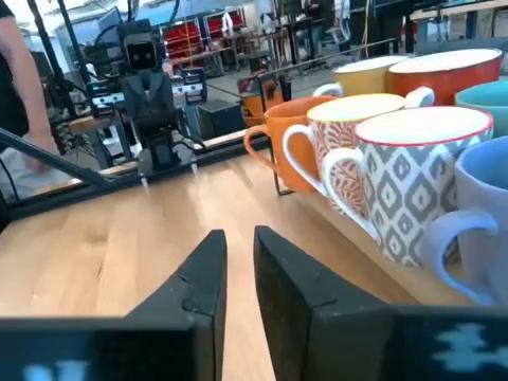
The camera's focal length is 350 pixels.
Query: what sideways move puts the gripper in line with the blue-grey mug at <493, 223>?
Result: Estimate: 13.5 centimeters to the right.
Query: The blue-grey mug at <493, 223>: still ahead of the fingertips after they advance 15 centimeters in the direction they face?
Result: no
